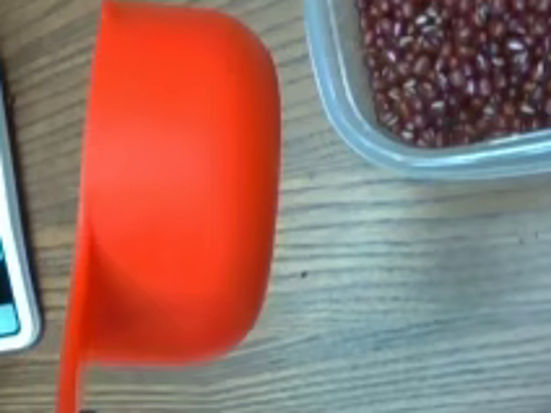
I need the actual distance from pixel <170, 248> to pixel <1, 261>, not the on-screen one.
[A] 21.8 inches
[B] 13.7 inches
B

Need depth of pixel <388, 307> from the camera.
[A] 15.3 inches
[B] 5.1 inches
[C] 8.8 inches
A

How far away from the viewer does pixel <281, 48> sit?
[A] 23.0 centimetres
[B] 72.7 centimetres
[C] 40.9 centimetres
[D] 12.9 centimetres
C

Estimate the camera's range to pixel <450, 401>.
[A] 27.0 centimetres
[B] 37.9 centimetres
B

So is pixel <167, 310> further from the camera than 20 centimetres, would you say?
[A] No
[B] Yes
A

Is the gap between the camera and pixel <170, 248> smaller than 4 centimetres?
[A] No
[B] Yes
A

